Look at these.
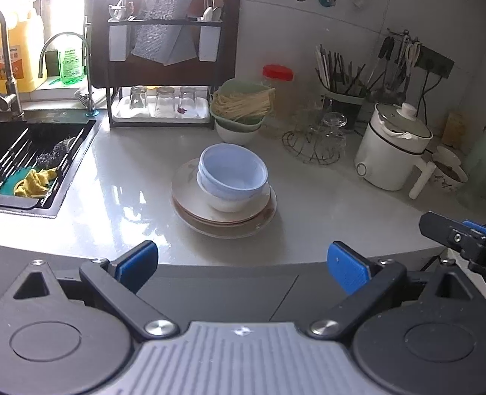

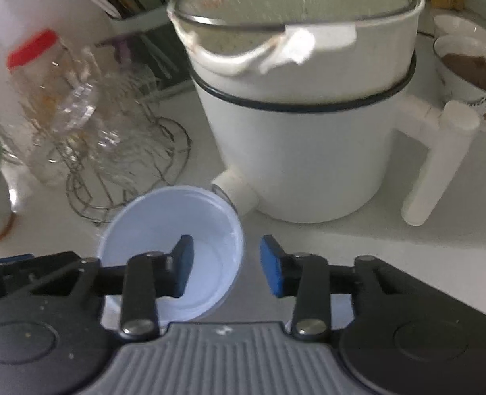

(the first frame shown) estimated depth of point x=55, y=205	19 inches
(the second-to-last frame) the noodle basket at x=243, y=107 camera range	25 inches
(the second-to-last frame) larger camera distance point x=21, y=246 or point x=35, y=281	point x=21, y=246
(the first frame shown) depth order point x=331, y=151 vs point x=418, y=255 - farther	point x=331, y=151
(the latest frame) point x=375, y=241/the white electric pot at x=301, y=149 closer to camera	the white electric pot at x=301, y=149
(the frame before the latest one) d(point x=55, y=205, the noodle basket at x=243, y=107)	18 inches
